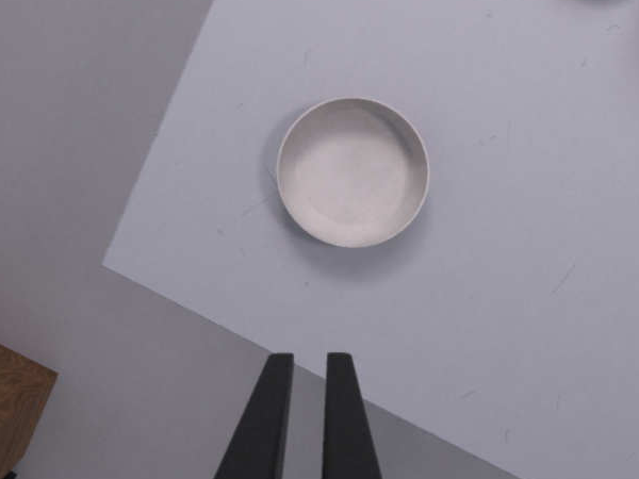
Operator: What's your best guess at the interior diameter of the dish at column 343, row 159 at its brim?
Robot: 9.0 centimetres
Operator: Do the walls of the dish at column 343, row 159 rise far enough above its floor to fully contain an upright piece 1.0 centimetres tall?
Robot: yes
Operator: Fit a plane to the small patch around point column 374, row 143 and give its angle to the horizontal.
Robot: 0°
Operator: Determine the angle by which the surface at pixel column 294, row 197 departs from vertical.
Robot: 22°
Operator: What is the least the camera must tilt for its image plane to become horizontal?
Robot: 19°
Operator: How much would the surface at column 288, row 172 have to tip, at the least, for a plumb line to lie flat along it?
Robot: 22°
